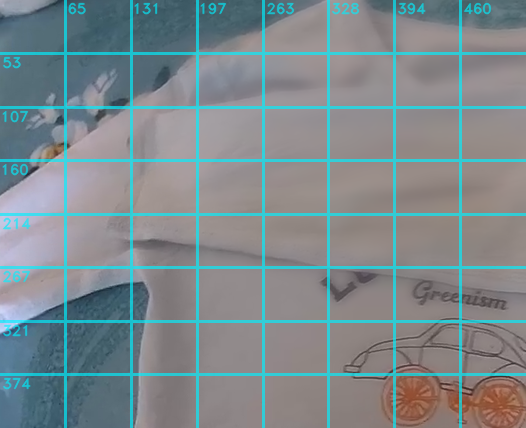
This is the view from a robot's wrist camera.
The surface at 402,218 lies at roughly 9.1 inches from the camera.
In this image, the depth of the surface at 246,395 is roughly 9.0 inches.
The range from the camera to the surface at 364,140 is 9.9 inches.
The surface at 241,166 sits 10.6 inches from the camera.
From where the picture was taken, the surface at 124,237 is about 10.9 inches away.
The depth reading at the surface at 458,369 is 7.8 inches.
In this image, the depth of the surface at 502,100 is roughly 9.2 inches.
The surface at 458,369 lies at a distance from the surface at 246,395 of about 4.2 inches.
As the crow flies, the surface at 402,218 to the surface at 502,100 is 3.5 inches.
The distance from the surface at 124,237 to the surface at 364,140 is 5.8 inches.
